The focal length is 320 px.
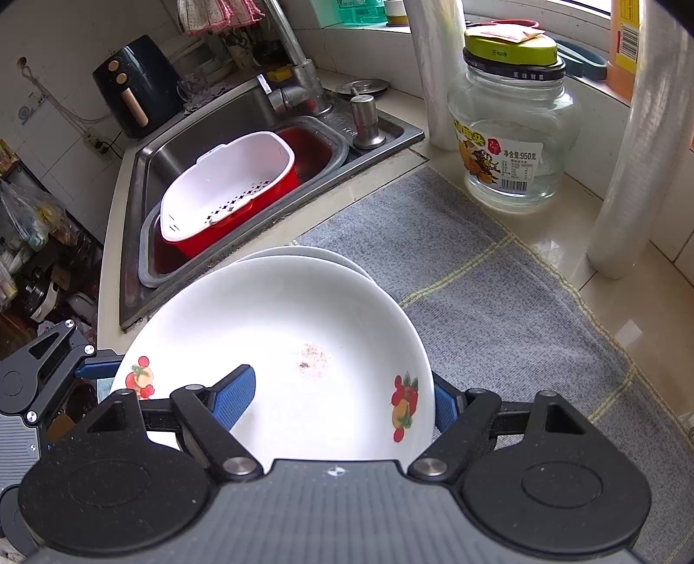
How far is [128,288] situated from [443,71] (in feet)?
1.43

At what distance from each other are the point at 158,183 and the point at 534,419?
2.539ft

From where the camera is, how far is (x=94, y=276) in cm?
146.3

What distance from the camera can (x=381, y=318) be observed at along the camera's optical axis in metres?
0.14

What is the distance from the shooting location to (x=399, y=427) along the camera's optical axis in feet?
0.41

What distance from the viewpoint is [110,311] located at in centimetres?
35.3

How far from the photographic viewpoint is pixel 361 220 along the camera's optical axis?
287mm

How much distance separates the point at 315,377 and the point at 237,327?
0.05 meters

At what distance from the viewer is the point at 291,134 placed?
459 millimetres

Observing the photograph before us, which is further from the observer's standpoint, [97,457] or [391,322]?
[391,322]

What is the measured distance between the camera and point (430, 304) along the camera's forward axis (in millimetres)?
225

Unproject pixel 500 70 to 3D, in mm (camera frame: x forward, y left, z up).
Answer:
(158, -113, 156)

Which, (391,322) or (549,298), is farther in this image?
(549,298)

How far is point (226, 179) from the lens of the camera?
1.582 feet

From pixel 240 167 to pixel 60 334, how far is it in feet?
1.32

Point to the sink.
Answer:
(243, 129)

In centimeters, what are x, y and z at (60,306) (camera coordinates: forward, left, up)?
(132.0, 154.6, -4.3)

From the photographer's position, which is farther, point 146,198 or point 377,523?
point 146,198
